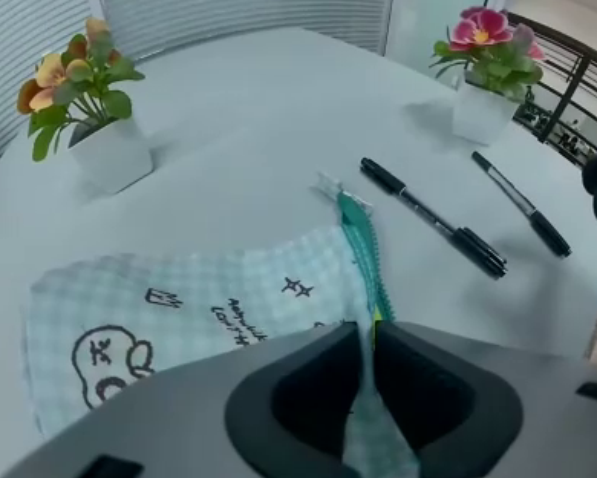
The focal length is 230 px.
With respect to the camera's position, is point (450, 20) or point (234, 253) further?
point (450, 20)

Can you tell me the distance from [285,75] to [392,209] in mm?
323

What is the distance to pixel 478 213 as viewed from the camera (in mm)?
154

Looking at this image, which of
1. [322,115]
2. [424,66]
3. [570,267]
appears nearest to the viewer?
[570,267]

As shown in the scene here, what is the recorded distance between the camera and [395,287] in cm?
13.6

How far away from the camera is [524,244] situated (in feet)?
0.430

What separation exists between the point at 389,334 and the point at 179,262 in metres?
0.144

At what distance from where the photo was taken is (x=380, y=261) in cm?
14.8

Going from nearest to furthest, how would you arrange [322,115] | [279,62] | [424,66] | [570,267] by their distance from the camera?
[570,267], [322,115], [279,62], [424,66]

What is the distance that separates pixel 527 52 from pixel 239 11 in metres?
0.831

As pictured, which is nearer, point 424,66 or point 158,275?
point 158,275

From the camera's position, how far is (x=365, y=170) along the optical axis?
0.192 m

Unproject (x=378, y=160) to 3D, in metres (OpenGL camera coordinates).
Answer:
(0.075, 0.076, -0.202)

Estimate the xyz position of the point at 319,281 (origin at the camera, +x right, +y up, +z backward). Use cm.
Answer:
(1.2, -2.5, -13.9)

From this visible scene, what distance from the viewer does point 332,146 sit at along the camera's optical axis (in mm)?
220

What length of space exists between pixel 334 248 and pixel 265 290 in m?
0.049

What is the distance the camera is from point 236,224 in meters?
0.180

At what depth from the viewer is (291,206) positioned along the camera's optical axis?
7.20 inches

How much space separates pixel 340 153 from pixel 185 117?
22.8 centimetres

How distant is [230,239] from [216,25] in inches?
31.81

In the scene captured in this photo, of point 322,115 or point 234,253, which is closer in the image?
point 234,253

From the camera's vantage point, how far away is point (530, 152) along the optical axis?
188 millimetres

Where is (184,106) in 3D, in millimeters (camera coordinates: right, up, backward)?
(-180, 189, -313)
